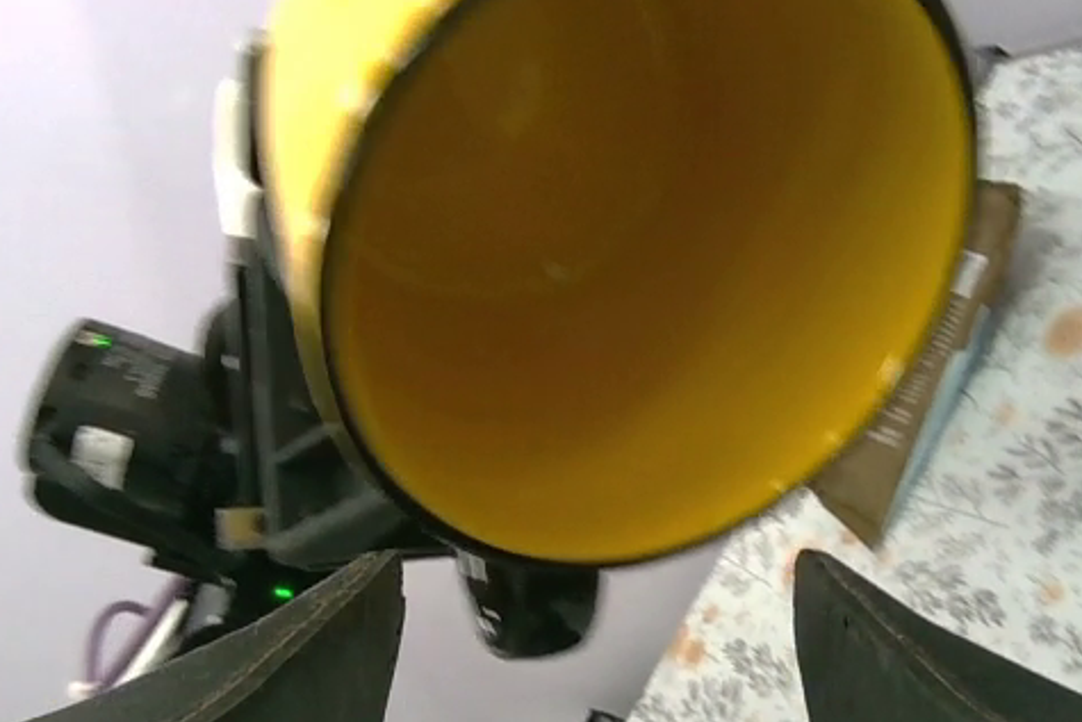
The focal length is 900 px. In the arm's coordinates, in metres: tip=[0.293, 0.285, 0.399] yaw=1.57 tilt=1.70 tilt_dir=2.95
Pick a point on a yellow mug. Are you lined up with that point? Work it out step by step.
Yellow mug: pixel (616, 169)
Going straight down, the gripper lands at: (596, 569)
Offset right in the image: about 0.038 m
Offset up in the image: about 0.069 m
Image right, in the arm's axes = (cos(yaw), sin(yaw)) = (cos(1.57), sin(1.57)) = (0.001, 1.000)
Image up, in the arm's axes = (-sin(yaw), cos(yaw)) = (-1.000, 0.001)
Move = offset right * image right + offset up * image up = 0.038 * (0.001, 1.000) + 0.069 * (-1.000, 0.001) = (-0.069, 0.038) m
Goal = tip + move = (0.293, 0.285) + (-0.069, 0.038) = (0.224, 0.323) m
Distance to move = sqrt((-0.069)^2 + 0.038^2) = 0.079 m
Lined up (within 0.02 m)? 0.079 >= 0.02, so no
